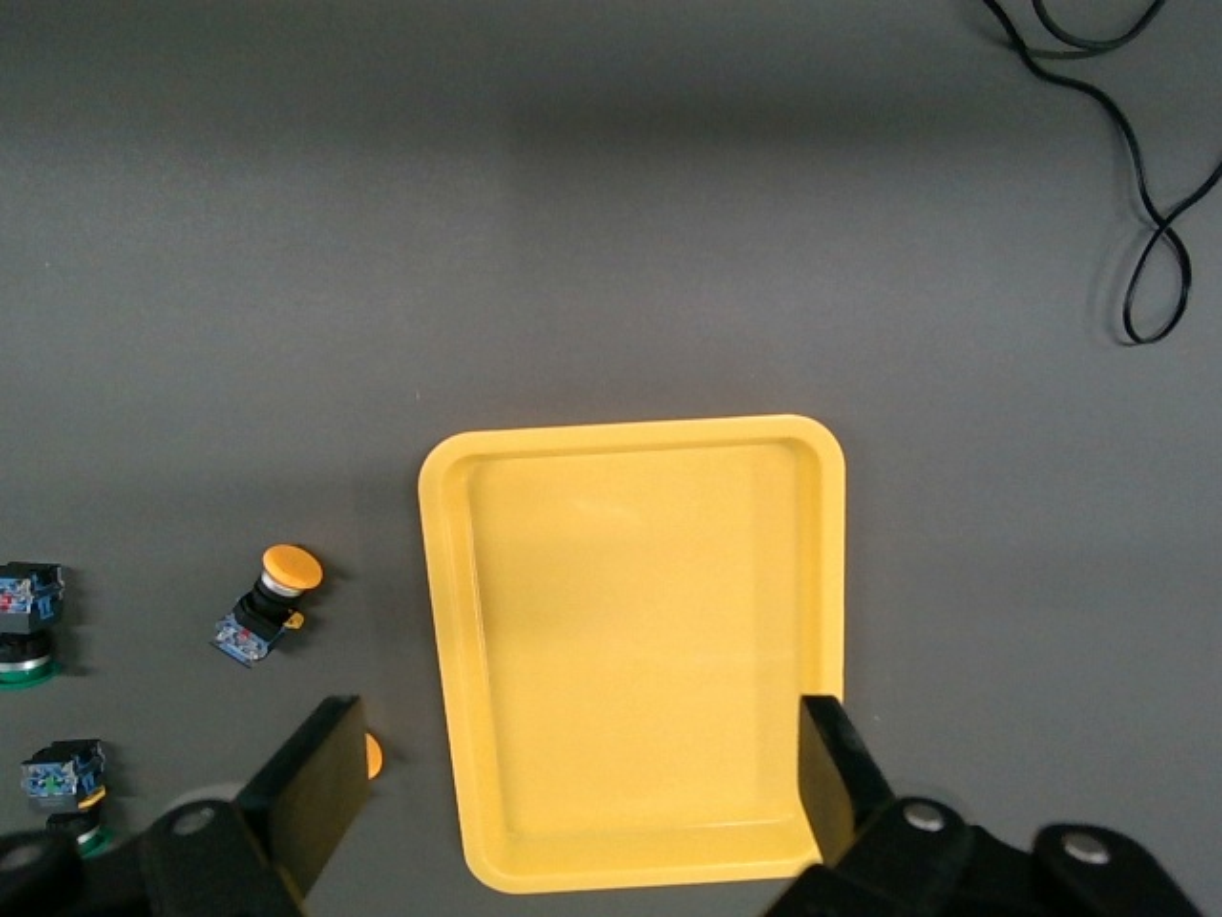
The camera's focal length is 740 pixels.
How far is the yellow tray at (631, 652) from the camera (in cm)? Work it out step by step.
Physical size ~ 26.4 cm
Opposite edges: (439, 666), (845, 643)
Size in the image = sqrt((845 - 439)**2 + (666 - 643)**2) = 407 px
Distance from the camera = focal length * physical size / size in the image = 740 * 26.4 / 407 = 48.0 cm
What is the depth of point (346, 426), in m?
0.478
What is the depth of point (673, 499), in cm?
48.6
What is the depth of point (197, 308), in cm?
46.2
